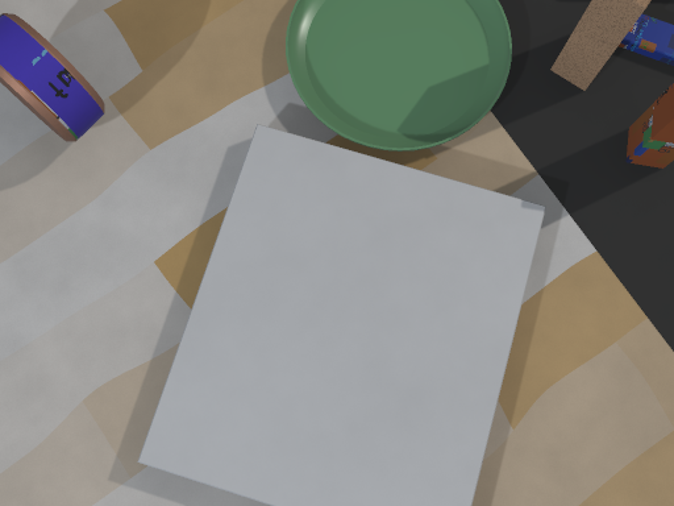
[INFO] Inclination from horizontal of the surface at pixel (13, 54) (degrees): 6
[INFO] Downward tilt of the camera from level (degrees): 77
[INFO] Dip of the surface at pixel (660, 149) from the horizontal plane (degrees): 90
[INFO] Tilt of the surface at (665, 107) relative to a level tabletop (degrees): 90
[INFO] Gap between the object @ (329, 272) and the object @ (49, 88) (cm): 9.7
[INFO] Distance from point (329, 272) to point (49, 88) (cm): 20.4
